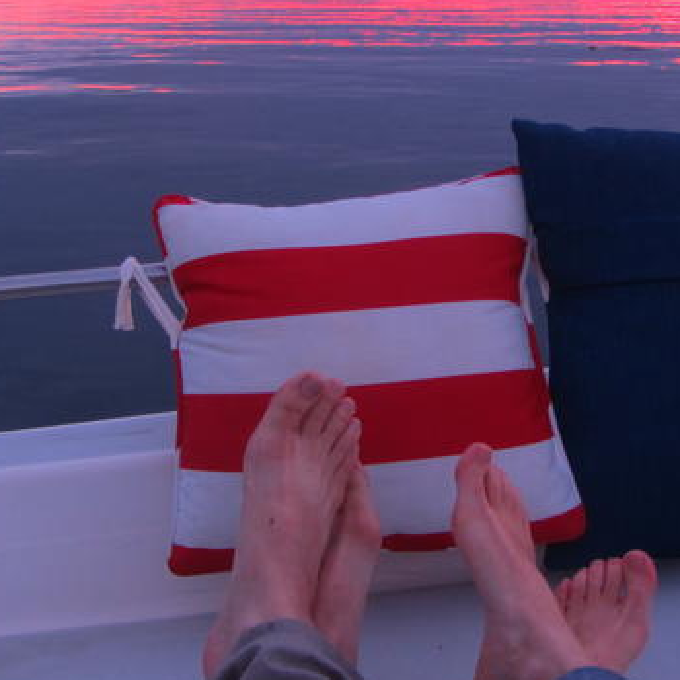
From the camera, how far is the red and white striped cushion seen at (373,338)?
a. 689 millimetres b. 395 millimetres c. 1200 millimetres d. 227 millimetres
c
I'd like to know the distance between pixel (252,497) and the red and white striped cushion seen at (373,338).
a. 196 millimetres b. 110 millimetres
a
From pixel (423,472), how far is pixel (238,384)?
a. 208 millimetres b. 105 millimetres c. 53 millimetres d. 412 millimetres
a
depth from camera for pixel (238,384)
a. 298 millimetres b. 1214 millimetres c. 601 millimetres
b
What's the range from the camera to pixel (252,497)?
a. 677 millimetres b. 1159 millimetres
b
